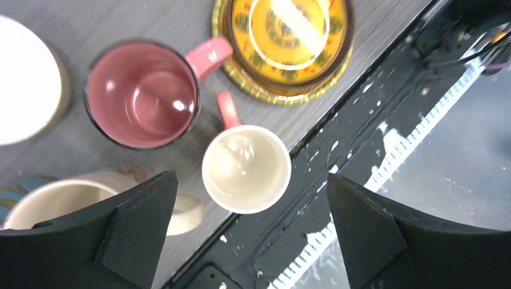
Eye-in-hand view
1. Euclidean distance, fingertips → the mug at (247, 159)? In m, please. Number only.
0.193
